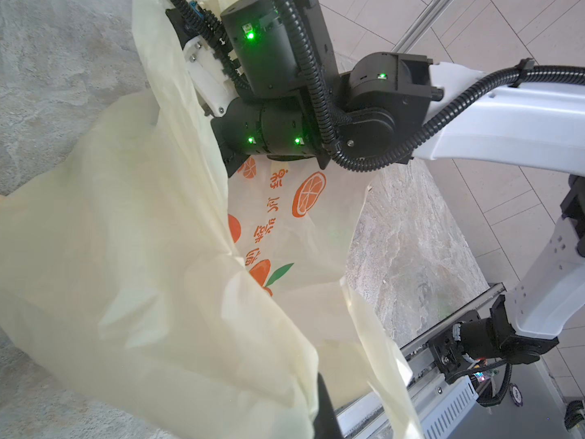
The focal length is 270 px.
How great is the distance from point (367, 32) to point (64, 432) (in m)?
0.95

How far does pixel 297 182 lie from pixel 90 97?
0.893ft

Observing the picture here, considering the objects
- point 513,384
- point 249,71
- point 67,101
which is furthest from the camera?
point 513,384

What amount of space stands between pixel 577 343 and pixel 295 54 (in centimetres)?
89.5

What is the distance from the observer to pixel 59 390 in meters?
0.23

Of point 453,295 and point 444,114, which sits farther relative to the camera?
point 453,295

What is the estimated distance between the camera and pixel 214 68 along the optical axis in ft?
0.74

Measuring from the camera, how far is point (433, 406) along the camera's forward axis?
0.42 m

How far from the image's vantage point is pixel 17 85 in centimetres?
29.9

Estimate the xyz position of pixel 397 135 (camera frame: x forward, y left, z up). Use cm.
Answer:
(19.4, -7.7, 5.7)

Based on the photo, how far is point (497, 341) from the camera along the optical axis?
0.43 m

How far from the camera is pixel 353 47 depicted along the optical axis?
0.82 meters

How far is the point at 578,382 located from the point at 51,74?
1134 mm

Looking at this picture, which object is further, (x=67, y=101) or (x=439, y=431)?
(x=439, y=431)

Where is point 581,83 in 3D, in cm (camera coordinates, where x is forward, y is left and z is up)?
(17.8, -19.8, 8.7)

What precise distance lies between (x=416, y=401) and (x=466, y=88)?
1.372ft

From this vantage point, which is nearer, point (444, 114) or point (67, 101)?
point (444, 114)

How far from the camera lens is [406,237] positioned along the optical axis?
57.7 cm

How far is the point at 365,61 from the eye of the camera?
0.727ft

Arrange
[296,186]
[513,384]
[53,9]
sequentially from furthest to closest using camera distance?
1. [513,384]
2. [53,9]
3. [296,186]

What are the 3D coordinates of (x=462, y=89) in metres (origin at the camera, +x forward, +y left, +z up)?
(0.189, -0.122, 0.087)

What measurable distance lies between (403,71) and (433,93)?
0.03m

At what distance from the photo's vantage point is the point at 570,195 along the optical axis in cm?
29.1
